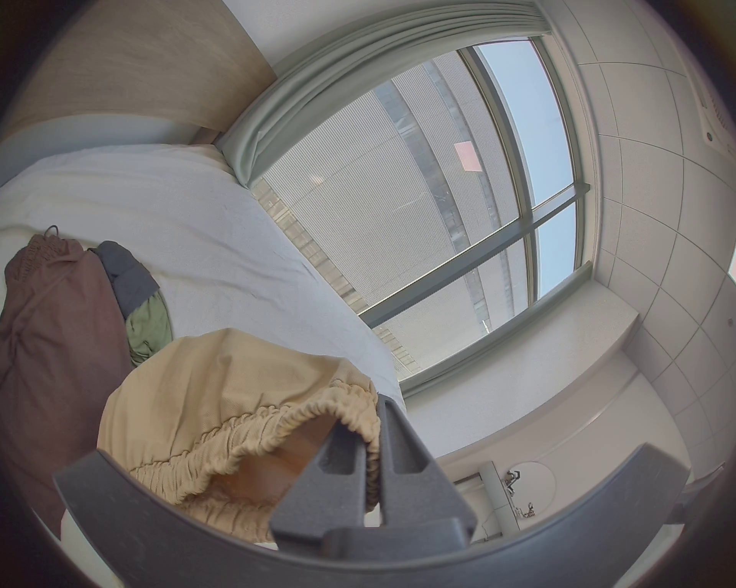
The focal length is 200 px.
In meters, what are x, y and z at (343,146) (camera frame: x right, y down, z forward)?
(-0.139, -0.858, 0.981)

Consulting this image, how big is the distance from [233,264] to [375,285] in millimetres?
1108

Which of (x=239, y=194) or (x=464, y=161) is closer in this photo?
(x=239, y=194)

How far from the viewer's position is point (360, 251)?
1.380 meters

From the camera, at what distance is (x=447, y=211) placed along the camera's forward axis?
1318mm

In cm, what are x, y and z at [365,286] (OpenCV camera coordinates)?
(-1.4, -6.5, 154.6)

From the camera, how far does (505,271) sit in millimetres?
1619

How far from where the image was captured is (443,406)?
5.934ft

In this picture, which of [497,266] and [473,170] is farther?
[497,266]

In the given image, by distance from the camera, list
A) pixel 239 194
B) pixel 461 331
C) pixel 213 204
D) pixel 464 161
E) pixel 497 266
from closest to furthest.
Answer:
pixel 213 204
pixel 239 194
pixel 464 161
pixel 497 266
pixel 461 331

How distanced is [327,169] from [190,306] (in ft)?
3.395

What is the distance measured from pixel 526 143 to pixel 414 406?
2648 millimetres

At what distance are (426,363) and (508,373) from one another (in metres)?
0.865

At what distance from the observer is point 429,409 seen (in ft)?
6.114

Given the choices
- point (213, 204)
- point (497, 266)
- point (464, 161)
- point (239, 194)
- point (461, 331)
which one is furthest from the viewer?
point (461, 331)

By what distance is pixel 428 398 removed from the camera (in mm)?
1940

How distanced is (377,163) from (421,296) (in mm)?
996

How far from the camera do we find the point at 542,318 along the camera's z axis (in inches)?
68.31

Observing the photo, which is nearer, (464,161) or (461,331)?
(464,161)

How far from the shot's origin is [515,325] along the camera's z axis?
1.767 m

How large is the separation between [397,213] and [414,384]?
1.679 meters

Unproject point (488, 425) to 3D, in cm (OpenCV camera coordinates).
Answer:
(112.4, 122.9, 146.4)

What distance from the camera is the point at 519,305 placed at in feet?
6.258
